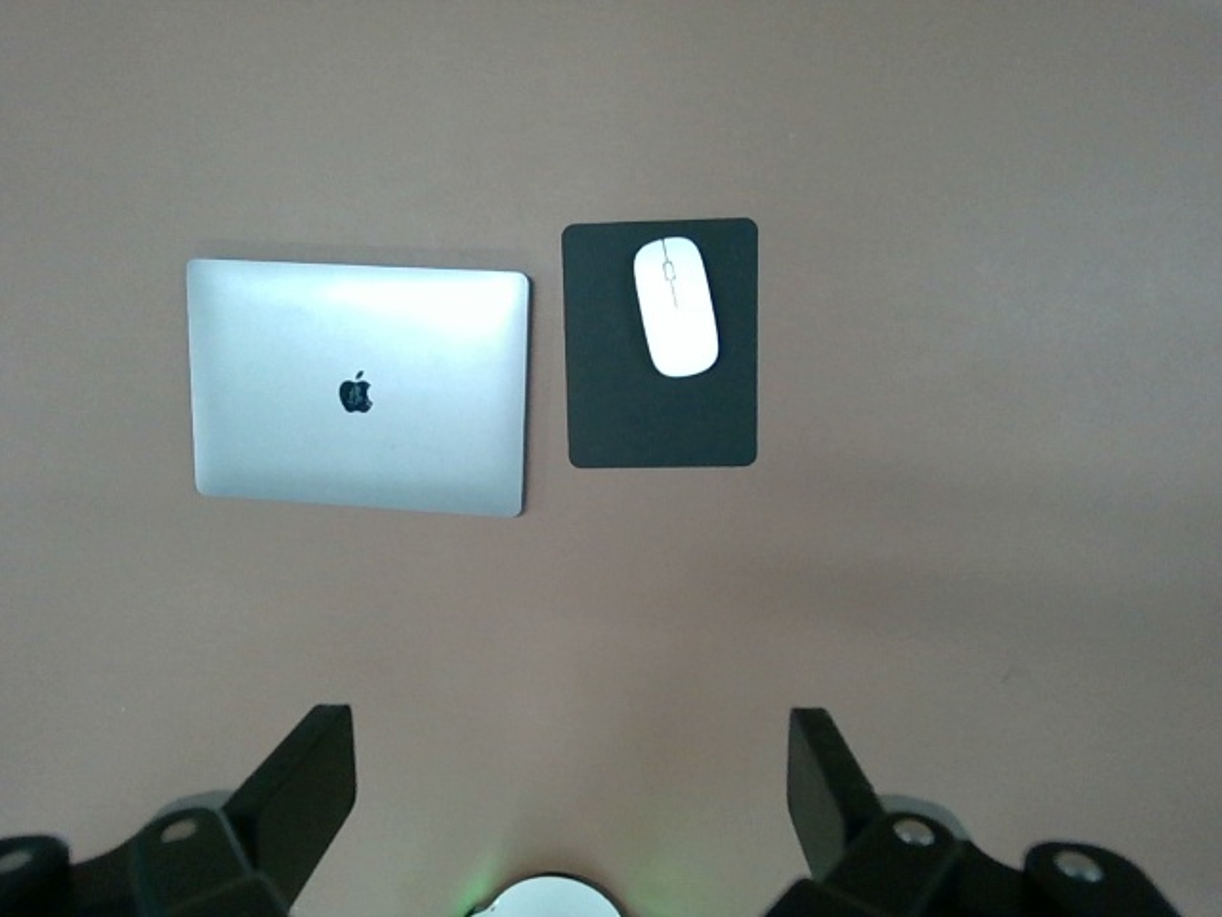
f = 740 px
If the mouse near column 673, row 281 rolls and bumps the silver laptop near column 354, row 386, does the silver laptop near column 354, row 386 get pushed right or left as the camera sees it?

left

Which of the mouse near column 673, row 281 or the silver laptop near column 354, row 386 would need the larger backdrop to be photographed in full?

the silver laptop

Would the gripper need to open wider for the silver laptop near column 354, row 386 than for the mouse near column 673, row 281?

yes

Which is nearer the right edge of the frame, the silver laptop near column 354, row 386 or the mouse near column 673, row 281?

the mouse

